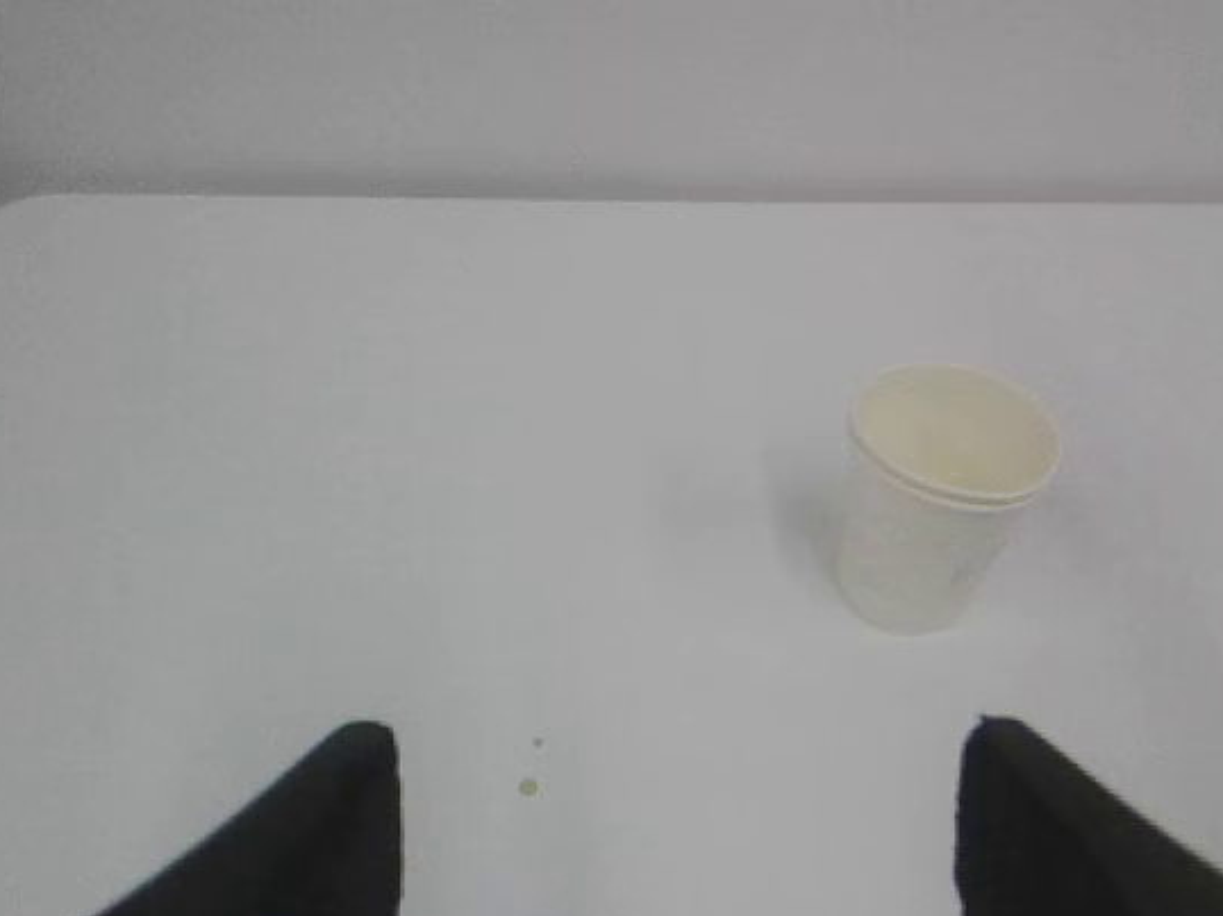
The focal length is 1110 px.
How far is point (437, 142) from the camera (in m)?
0.644
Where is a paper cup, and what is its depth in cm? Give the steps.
Position in the image: (955, 448)
Opposite edges: (848, 599), (994, 377)
Apparent span = √((994 − 848)² + (599 − 377)²) = 266 px
True span ≈ 10.2 cm
Distance from the camera = focal length × true span / apparent span = 1110 × 10.2 / 266 = 42.6 cm
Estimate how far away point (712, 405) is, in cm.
53.1
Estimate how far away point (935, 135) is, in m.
0.659
